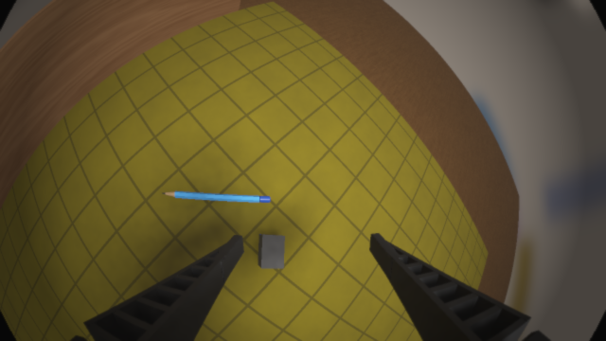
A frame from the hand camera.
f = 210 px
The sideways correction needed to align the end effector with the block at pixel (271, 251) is 4 cm to the left.
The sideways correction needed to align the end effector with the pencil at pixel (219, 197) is 10 cm to the left.
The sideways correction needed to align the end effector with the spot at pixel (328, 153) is 3 cm to the right.
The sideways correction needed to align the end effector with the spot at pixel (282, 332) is 3 cm to the left.
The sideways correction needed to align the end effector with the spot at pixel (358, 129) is 9 cm to the right.
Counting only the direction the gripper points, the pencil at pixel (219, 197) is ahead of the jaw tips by 10 cm.
